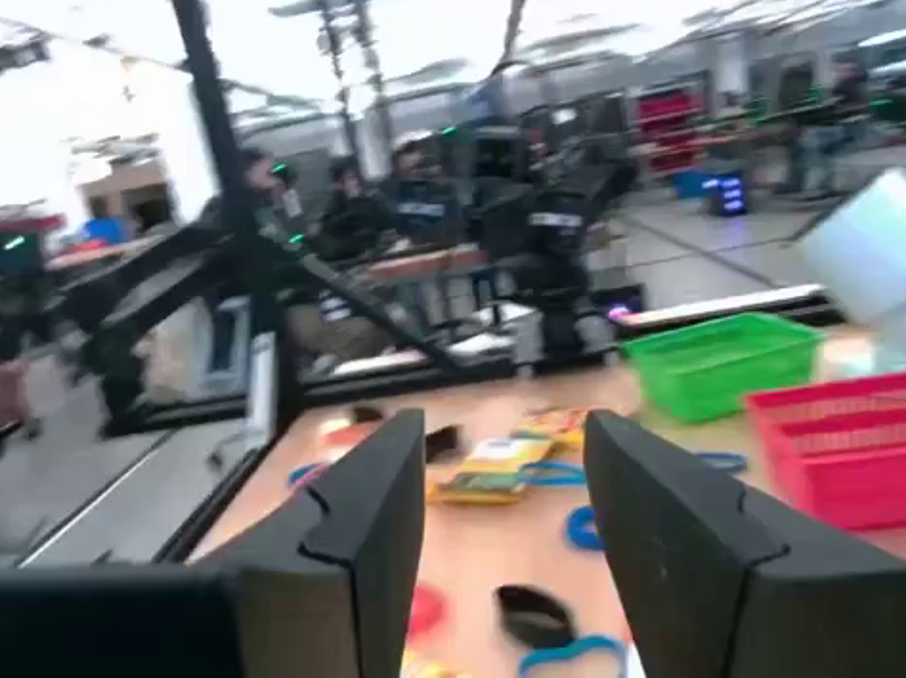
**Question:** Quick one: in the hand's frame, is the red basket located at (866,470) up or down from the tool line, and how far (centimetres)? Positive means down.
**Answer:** 15.2

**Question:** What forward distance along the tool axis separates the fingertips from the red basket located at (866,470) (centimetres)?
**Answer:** 22.1

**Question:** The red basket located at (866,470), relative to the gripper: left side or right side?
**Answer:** right

